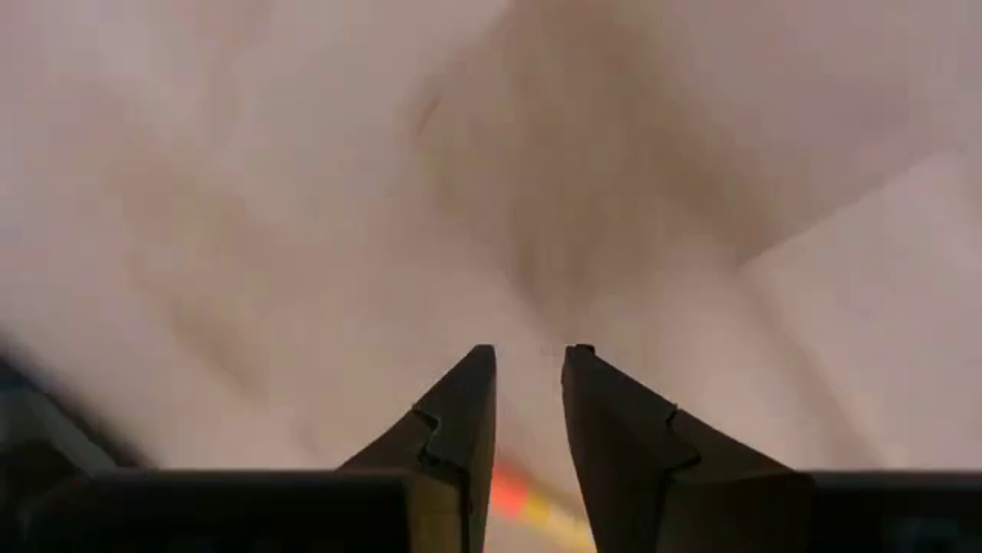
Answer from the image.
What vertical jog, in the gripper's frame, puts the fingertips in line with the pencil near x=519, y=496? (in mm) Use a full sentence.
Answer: The up/down offset of the pencil near x=519, y=496 from the tool axis, in gripper coordinates, is 62mm down.
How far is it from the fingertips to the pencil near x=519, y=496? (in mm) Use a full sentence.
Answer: The distance from the fingertips to the pencil near x=519, y=496 is 67mm.
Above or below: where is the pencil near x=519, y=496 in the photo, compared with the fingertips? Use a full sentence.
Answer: In the photo, the pencil near x=519, y=496 is below the fingertips.
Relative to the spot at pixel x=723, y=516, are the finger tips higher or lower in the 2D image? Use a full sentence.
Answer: In the 2D image, the finger tips appear higher than the spot at pixel x=723, y=516.
